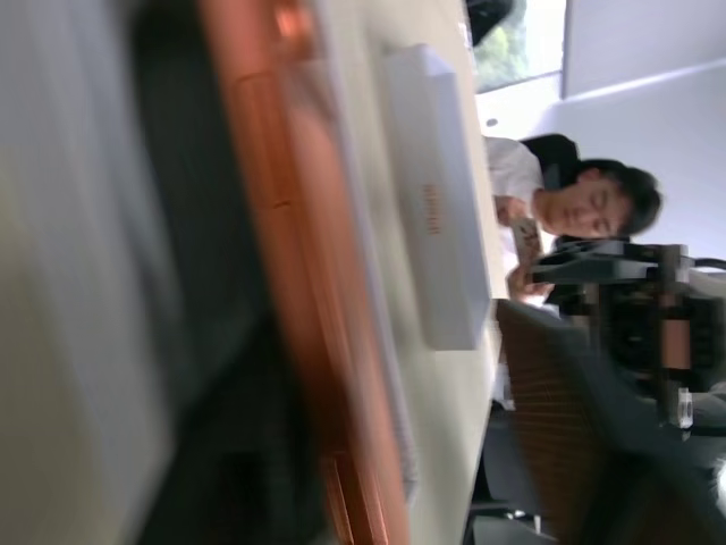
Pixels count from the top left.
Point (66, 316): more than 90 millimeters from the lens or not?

No

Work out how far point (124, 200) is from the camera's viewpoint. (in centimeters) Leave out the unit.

8.1

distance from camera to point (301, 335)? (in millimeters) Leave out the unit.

69

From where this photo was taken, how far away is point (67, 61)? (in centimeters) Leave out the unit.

7.6

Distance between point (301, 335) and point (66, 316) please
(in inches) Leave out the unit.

1.6

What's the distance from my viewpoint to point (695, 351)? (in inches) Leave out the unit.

6.8

